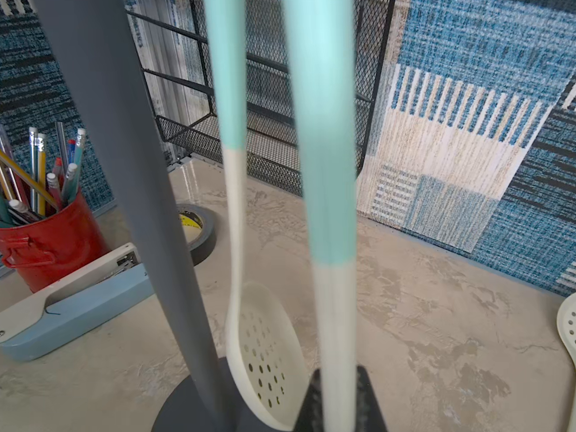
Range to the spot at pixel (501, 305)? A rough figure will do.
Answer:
about 16 in
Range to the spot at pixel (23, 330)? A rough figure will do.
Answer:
about 14 in
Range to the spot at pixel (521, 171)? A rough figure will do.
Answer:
about 15 in
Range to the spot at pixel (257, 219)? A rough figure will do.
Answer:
about 21 in
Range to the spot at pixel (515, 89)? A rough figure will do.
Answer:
about 14 in
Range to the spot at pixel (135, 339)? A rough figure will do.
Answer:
about 15 in
